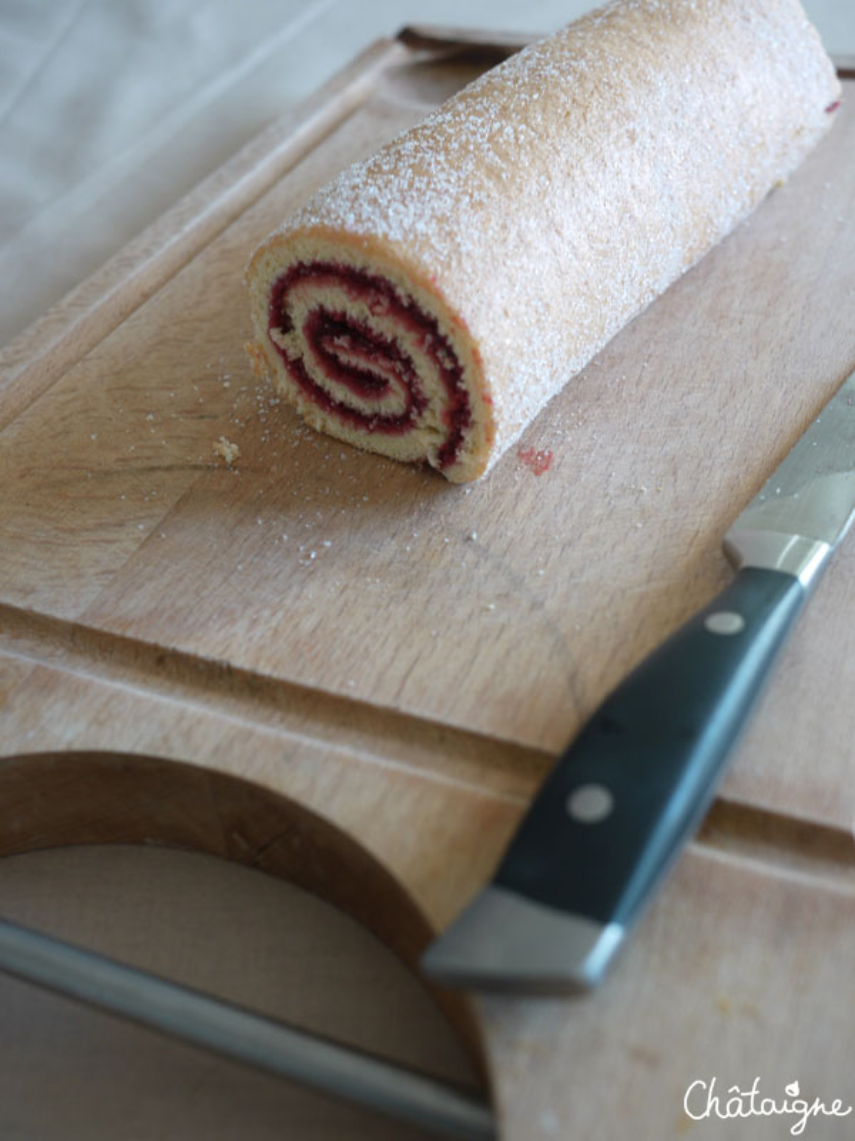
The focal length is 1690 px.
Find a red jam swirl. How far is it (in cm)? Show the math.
Position in the image: (369, 352)
Edges: (280, 277), (465, 432)
Apparent size = √((465 - 280)² + (432 - 277)²) = 241 px
Real size ≈ 5.9 cm
Depth = focal length × real size / apparent size = 1690 × 5.9 / 241 = 41.4 cm
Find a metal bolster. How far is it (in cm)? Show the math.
Position in the image: (778, 554)
Edges: (724, 542), (825, 561)
Apparent size = √((825 - 724)² + (561 - 542)²) = 103 px
Real size ≈ 2.3 cm
Depth = focal length × real size / apparent size = 1690 × 2.3 / 103 = 37.7 cm
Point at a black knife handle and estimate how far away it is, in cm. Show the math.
Position in the image: (650, 759)
Edges: (547, 904), (781, 574)
Apparent size = √((781 - 547)² + (904 - 574)²) = 405 px
Real size ≈ 7.7 cm
Depth = focal length × real size / apparent size = 1690 × 7.7 / 405 = 32.1 cm
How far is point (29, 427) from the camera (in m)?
0.440
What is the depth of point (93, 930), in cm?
36.1
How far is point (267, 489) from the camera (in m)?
0.420
